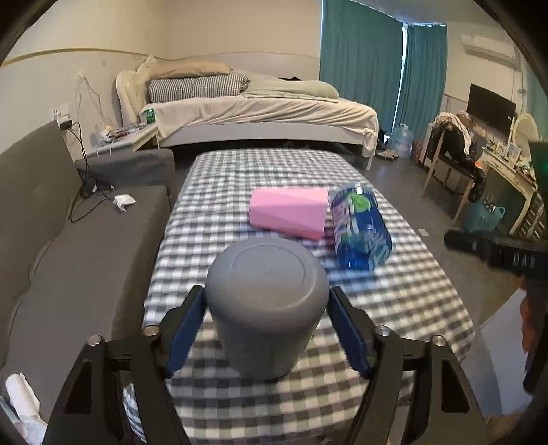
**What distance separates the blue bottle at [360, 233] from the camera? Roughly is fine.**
Roughly 199 mm

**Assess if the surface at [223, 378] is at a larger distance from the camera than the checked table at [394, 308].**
No

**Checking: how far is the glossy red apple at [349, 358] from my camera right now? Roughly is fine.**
I don't see the glossy red apple anywhere in the frame.

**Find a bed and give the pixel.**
[260, 116]

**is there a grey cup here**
Yes

